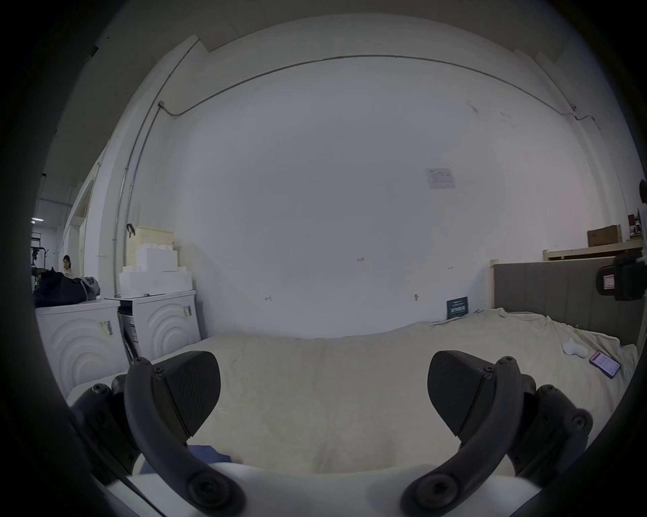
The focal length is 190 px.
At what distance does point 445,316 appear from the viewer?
108.3 centimetres

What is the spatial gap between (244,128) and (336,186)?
41.99 inches

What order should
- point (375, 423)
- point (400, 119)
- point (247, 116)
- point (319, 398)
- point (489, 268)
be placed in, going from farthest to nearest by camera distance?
point (247, 116) → point (400, 119) → point (489, 268) → point (319, 398) → point (375, 423)

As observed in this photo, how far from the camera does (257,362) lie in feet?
2.564

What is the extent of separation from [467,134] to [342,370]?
193.9 cm

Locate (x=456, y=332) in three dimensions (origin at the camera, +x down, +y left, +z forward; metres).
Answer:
(0.381, -0.683, 0.785)

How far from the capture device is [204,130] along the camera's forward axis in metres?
1.455

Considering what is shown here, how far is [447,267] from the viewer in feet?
3.627

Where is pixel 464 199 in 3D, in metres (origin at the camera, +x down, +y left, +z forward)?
(-0.433, -1.018, 1.098)

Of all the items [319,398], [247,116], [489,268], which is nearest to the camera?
[319,398]

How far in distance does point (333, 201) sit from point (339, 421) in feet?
3.847

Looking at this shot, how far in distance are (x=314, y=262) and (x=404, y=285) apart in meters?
0.599

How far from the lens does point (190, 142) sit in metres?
1.471

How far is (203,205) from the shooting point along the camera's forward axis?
1.387 metres

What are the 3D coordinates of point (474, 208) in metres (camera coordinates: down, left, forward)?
(-0.373, -1.100, 1.081)

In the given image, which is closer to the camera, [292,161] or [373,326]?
[373,326]

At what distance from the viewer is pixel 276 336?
1.217 metres

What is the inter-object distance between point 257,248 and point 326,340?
766 millimetres

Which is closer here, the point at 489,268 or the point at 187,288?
the point at 489,268

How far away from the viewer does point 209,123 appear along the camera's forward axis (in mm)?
1451

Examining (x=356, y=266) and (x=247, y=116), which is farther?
(x=247, y=116)

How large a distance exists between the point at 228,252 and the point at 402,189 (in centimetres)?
132.4

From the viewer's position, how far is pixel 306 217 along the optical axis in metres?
1.250
